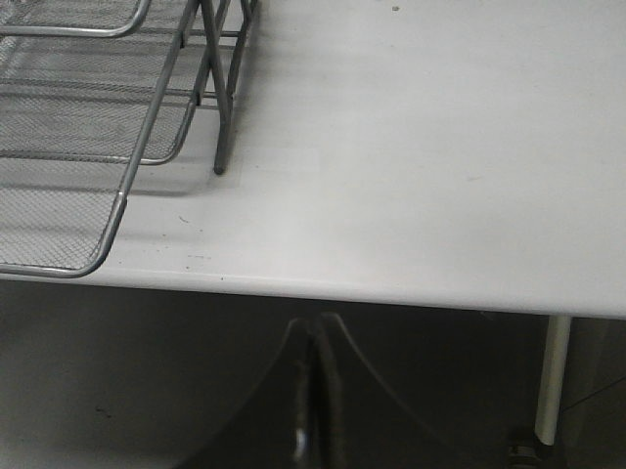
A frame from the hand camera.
farthest of the point at [611, 258] and the point at [424, 30]: The point at [424, 30].
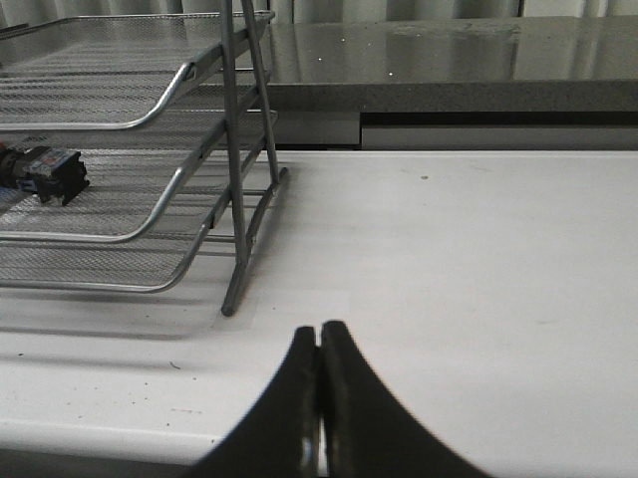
farthest of the point at [399, 102] and the point at [59, 380]: The point at [399, 102].
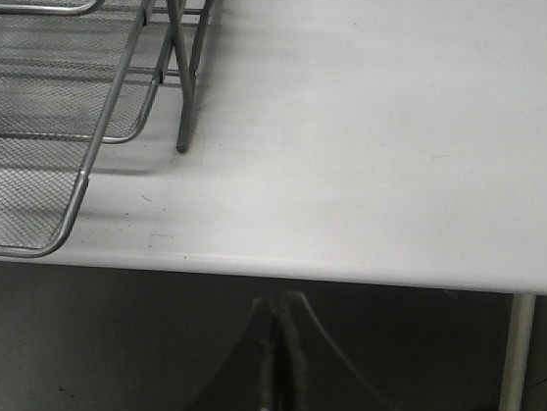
farthest of the point at [468, 401] and the point at [303, 163]: The point at [468, 401].
